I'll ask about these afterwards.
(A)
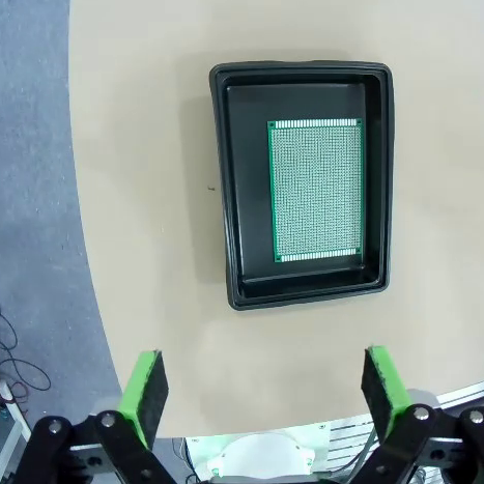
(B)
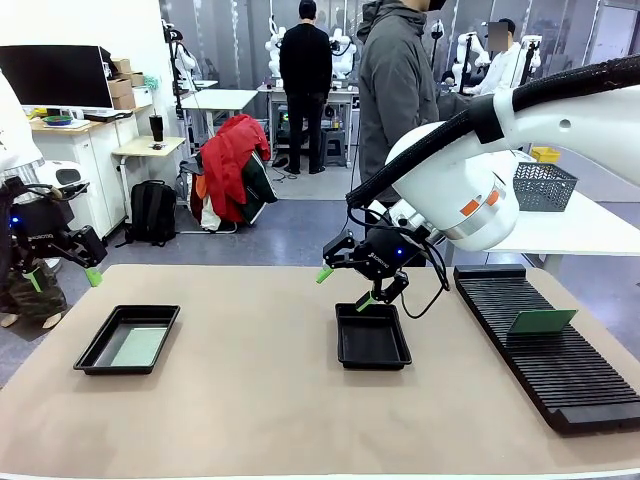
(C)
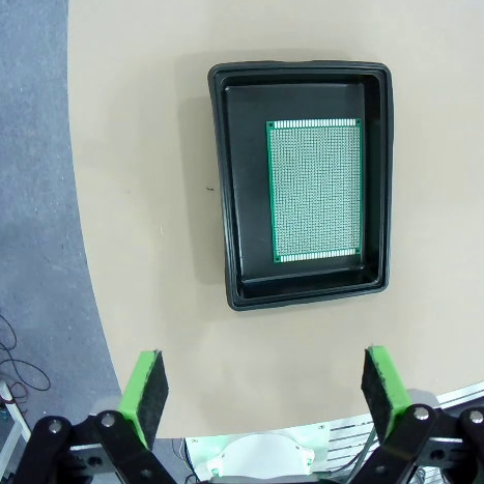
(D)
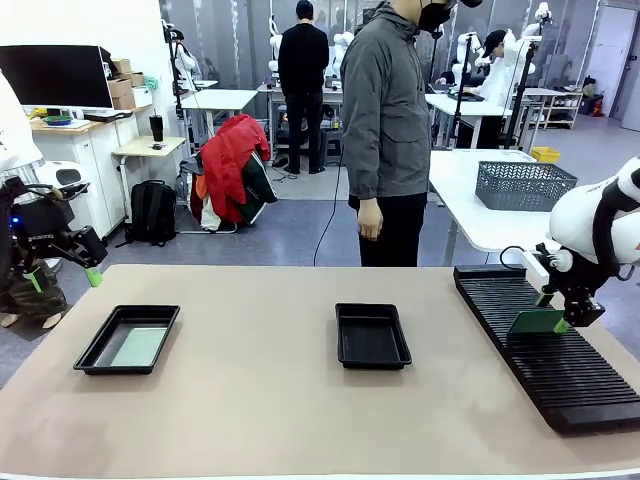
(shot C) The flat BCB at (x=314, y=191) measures 0.08 meters across.
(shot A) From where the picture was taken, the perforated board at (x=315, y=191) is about 0.31 meters away.
